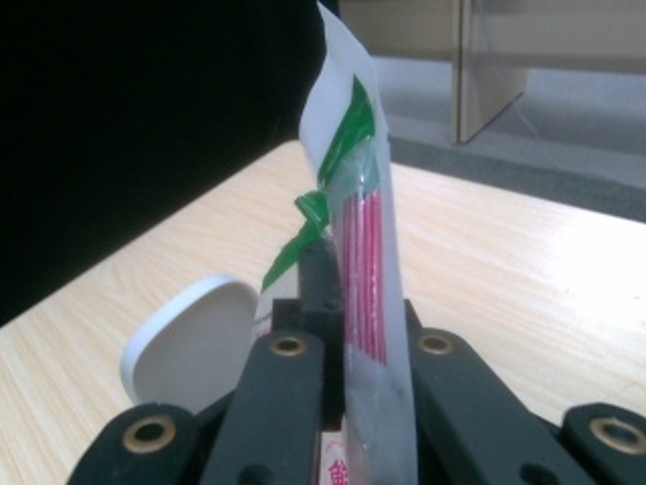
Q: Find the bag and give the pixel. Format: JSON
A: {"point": [366, 243]}
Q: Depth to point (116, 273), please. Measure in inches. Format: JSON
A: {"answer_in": 19.8}
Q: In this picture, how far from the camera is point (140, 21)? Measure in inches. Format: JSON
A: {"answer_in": 32.9}
